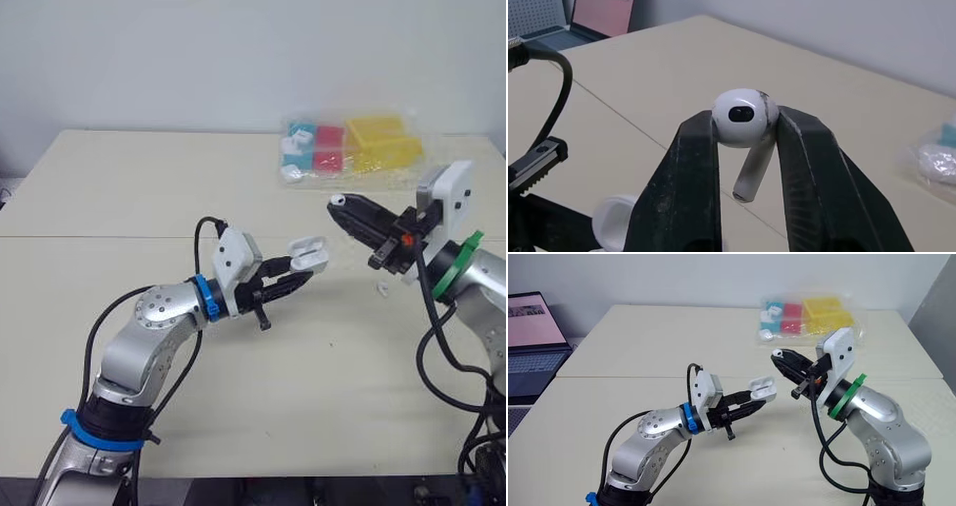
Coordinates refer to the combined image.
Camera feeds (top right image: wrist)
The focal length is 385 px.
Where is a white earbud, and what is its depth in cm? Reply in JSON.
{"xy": [740, 112], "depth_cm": 9.6}
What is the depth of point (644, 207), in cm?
6.7
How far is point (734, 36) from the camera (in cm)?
80.4
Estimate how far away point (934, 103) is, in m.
0.550
